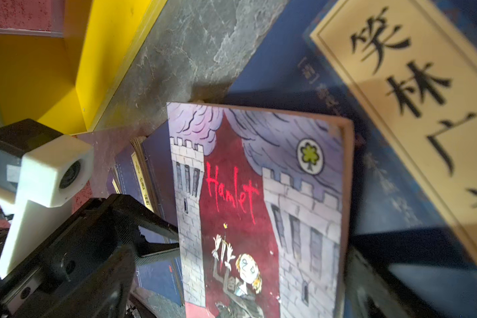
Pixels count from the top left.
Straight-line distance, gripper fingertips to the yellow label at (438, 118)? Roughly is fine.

Approximately 3 inches

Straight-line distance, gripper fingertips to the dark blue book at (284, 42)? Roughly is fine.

Approximately 4 inches

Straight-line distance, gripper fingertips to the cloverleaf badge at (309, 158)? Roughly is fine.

Approximately 2 inches

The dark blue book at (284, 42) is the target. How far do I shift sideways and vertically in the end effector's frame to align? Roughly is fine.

Right by 1 inch / up by 3 inches

